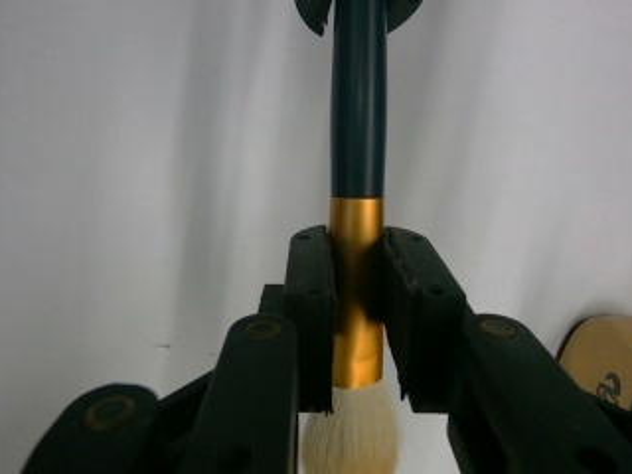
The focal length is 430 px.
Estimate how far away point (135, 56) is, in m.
0.139
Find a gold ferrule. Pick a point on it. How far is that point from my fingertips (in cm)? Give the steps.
Where the fingertips would meet: pixel (353, 261), depth ≈ 11.2 cm
Gold ferrule: pixel (356, 222), depth ≈ 8.6 cm
Ahead = object depth - fingertip depth = 8.6 - 11.2 = -2.6 cm
Right of the fingertips ≈ -0.1 cm
Down from the fingertips ≈ -0.9 cm
Total distance = sqrt(ahead^2 + right^2 + down^2) = sqrt((-2.6)^2 + (-0.1)^2 + (-0.9)^2) = 2.8 cm
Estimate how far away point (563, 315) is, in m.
0.223
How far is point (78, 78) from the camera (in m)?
0.136
